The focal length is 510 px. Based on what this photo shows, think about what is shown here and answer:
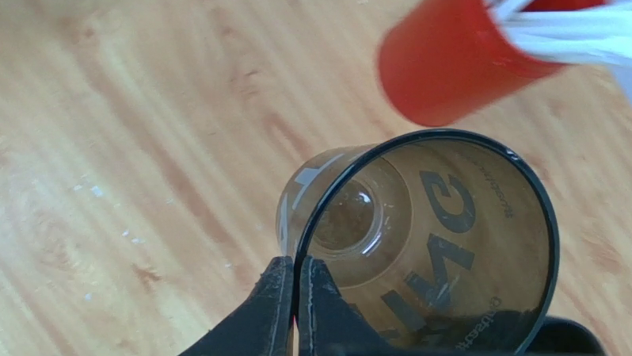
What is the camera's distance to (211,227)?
1.328ft

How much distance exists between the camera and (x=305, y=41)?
1.498 feet

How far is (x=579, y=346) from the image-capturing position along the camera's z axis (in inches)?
13.26

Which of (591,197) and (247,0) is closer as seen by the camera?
(247,0)

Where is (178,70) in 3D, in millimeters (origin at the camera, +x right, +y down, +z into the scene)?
(-113, -87, 418)

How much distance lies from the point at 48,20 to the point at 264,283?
36.7 cm

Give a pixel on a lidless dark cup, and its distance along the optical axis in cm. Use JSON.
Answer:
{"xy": [436, 235], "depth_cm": 19.4}

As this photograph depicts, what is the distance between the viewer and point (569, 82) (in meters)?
0.541

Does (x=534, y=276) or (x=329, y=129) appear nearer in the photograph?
(x=534, y=276)

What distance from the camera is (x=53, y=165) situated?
37.6 cm

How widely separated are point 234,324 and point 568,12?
347mm

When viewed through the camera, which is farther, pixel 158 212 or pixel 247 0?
pixel 247 0

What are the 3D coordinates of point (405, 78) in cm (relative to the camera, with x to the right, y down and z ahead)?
(7.4, -8.3, 43.6)

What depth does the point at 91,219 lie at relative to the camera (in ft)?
1.239

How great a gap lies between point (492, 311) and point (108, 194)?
307mm

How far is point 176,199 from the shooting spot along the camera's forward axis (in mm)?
400

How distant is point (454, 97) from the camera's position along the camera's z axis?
1.355 ft

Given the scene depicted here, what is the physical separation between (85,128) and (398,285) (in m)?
0.295
